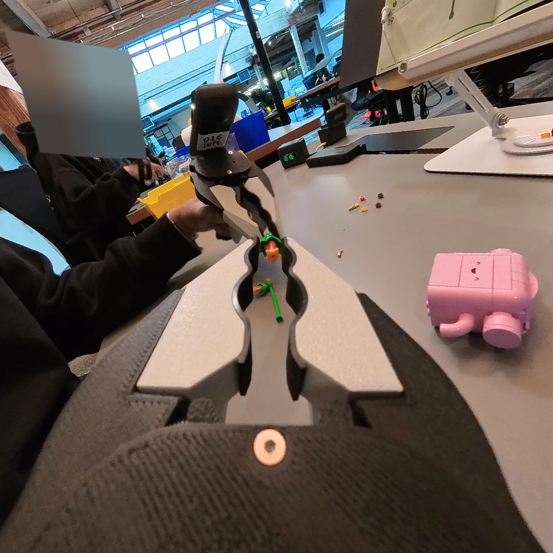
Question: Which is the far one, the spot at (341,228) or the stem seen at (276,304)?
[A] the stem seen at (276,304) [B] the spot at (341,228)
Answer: [B] the spot at (341,228)

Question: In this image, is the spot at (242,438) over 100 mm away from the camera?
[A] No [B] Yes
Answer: [A] No

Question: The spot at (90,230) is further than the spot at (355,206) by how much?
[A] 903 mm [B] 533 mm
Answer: [B] 533 mm

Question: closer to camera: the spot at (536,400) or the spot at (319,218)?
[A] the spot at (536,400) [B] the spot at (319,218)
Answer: [A] the spot at (536,400)

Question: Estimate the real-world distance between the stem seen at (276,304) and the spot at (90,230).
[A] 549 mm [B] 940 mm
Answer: [B] 940 mm

